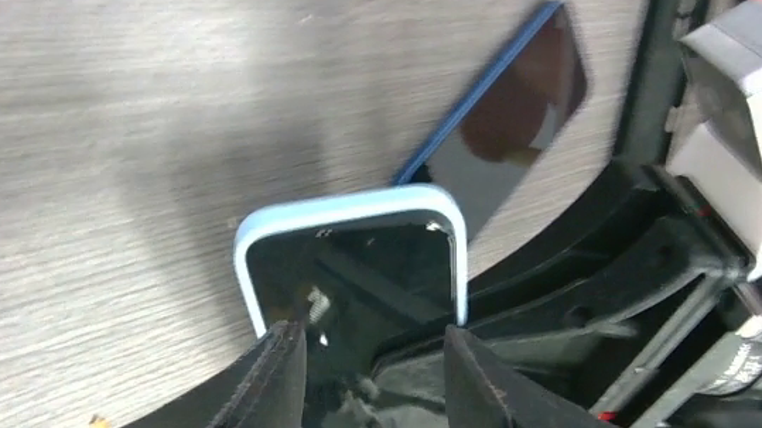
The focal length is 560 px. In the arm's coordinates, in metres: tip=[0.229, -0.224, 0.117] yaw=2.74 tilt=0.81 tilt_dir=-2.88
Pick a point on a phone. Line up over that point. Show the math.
Phone: at (365, 267)
Where the gripper would land: (281, 275)
Error right in the image ≈ 0.023 m
Error up in the image ≈ 0.001 m
Image right, in the arm's axes = (cos(yaw), sin(yaw)) = (cos(2.74), sin(2.74)) = (-0.920, 0.391)
Image up, in the arm's axes = (-sin(yaw), cos(yaw)) = (-0.391, -0.920)
Move = error right × image right + error up × image up = 0.023 × (-0.920, 0.391) + 0.001 × (-0.391, -0.920) = (-0.022, 0.008) m
New position = tip + move = (0.229, -0.224) + (-0.022, 0.008) = (0.207, -0.216) m
Length of the move = √((-0.022)² + 0.008²) = 0.023 m
Lined up before the move (within 0.02 m)? 0.023 ≥ 0.02, so no
